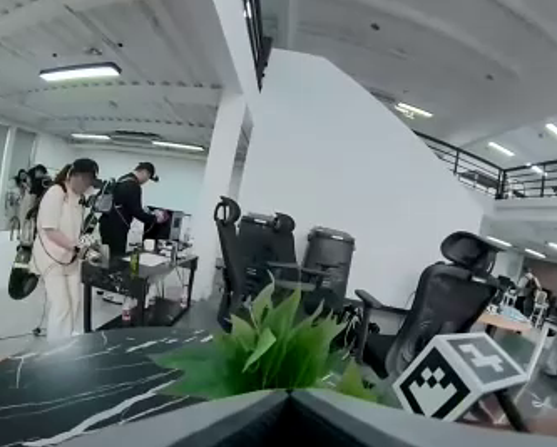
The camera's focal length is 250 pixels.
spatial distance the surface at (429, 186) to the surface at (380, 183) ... 0.82 meters
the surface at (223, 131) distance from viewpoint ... 2.81 meters
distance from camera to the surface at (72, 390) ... 0.29 meters
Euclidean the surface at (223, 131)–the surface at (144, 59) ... 1.29 meters
